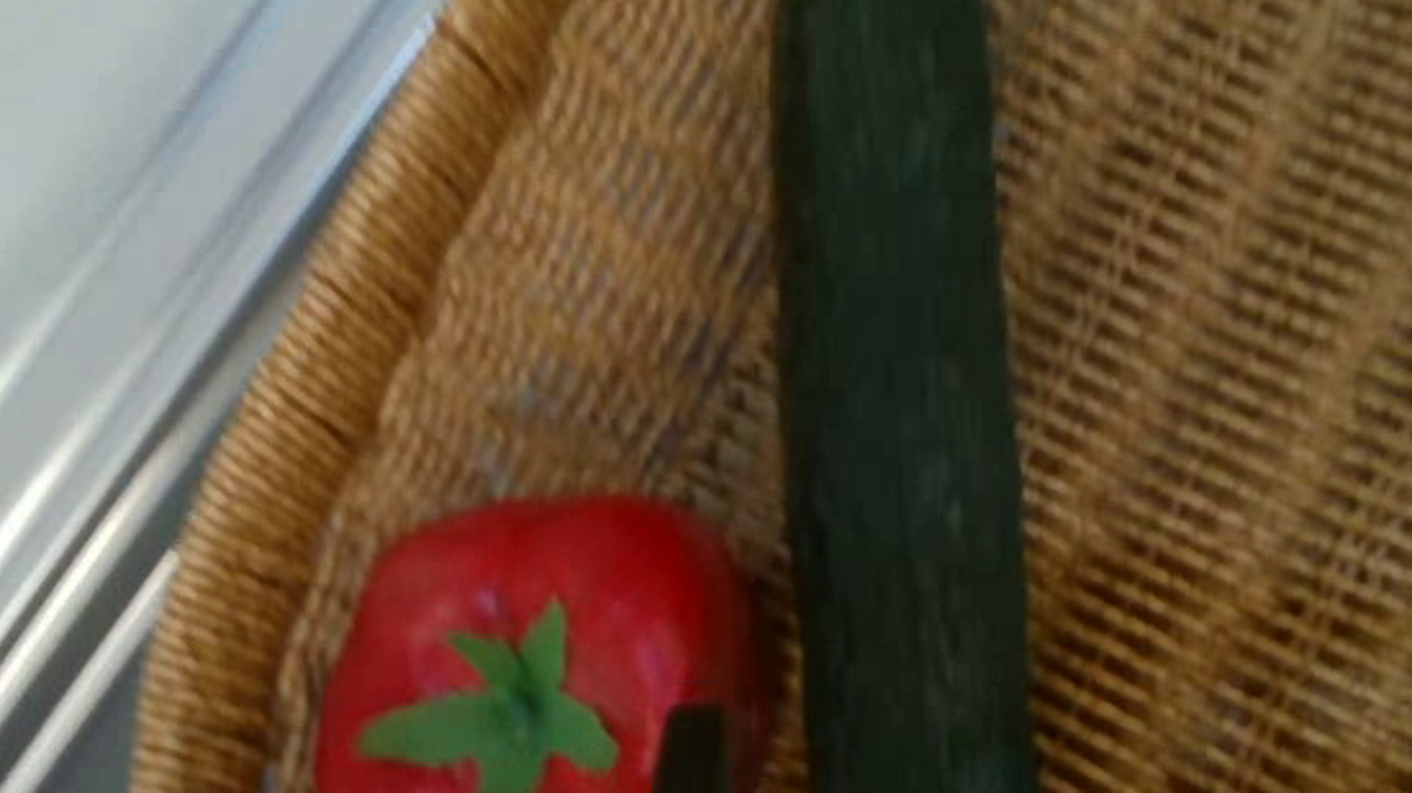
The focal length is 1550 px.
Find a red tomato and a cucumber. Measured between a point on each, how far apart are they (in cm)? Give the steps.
Red tomato: at (458, 755), depth ≈ 23.3 cm
Cucumber: at (897, 417), depth ≈ 24.5 cm
Difference across the image ≈ 8.4 cm
Depth difference = 24.5 − 23.3 = 1.2 cm
Straight-line distance = √(difference across the image² + depth difference²) = √(8.4² + 1.2²) = 8.5 cm
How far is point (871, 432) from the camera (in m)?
0.245
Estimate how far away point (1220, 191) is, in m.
0.280
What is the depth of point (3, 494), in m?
0.387
